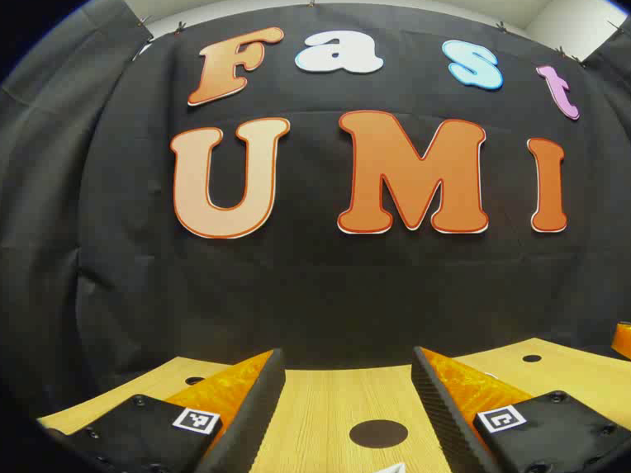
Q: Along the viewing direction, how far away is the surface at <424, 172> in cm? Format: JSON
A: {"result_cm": 55.3}
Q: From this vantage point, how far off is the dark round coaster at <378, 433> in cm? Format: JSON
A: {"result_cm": 30.8}
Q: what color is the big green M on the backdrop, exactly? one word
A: Orange
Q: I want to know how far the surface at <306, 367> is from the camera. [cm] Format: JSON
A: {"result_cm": 59.2}
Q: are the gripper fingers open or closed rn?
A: The gripper fingers are open, with a wide gap between them.
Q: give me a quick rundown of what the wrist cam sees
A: Two gripper fingers with orange parts and black-and-white square markers reach in over a light wood-look surface with dark round spots. Behind it hangs a dark curtain with colorful cutout letters spelling "Fast UMI". There's also a bit of something orange at the right edge.
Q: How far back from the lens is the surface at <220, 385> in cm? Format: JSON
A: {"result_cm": 9.7}
